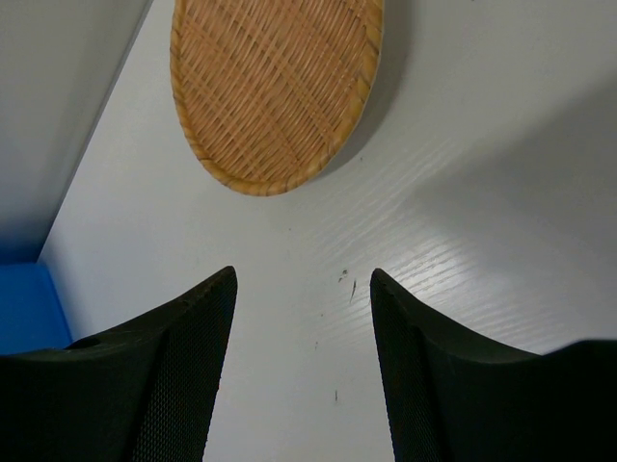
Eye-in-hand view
closest to cam between the surface at (411, 254) and the surface at (198, 262)? Answer in a sentence.
Pretty sure it's the surface at (411, 254).
How much distance lies between the surface at (411, 254) and the surface at (198, 88), point to point? A rough figure will do. Tell me briefly.
194 millimetres or so.
Need depth of the surface at (47, 158) from the camera. A rough figure will do. Answer in a sentence.
It's 470 millimetres away.
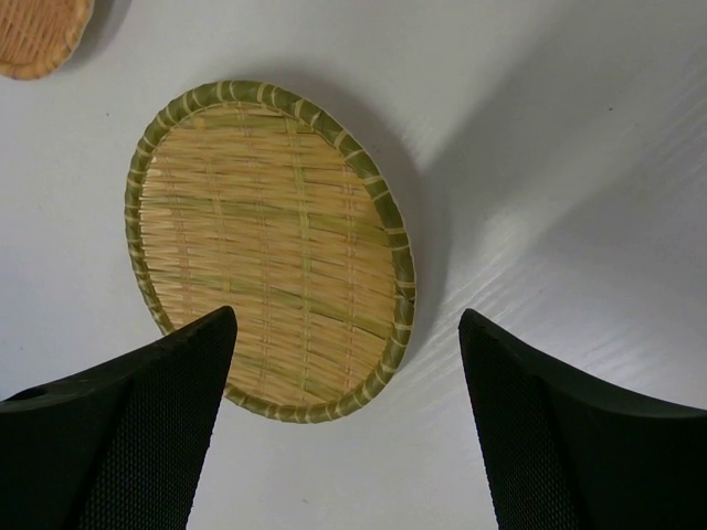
closest to cam between the surface at (565, 253) and the surface at (221, 378)? Answer in a sentence.
Pretty sure it's the surface at (221, 378).
How much distance lies between the surface at (134, 147) and the surface at (339, 154), point to point? A rough figure will do. Tell me briefly.
153 millimetres or so.
Need depth of the surface at (33, 149) from the camera. A rough figure will do. Answer in a sentence.
It's 305 millimetres away.
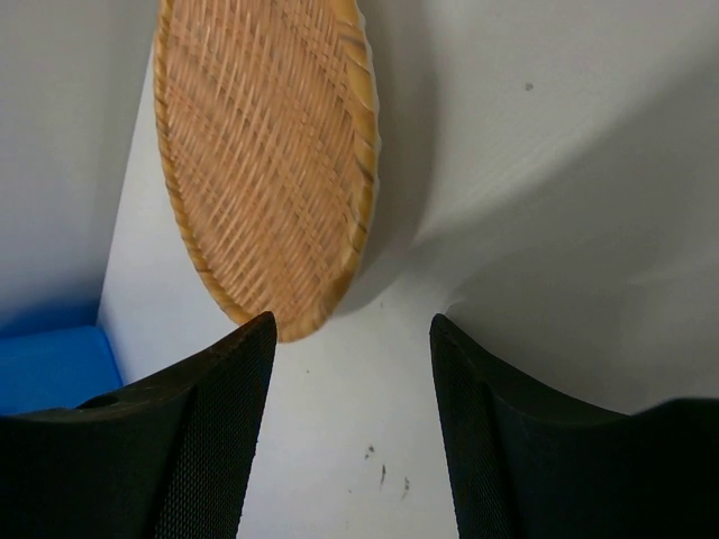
closest to cam between the surface at (166, 317) and the surface at (348, 74)? Answer in a sentence.
Pretty sure it's the surface at (348, 74).
How much distance lies between the surface at (348, 74) and the surface at (192, 257), point to point? A rough figure will do. Tell me briefly.
160 millimetres or so.
Need depth of the surface at (283, 87) from the camera. A rough figure will do. Answer in a sentence.
It's 173 millimetres away.
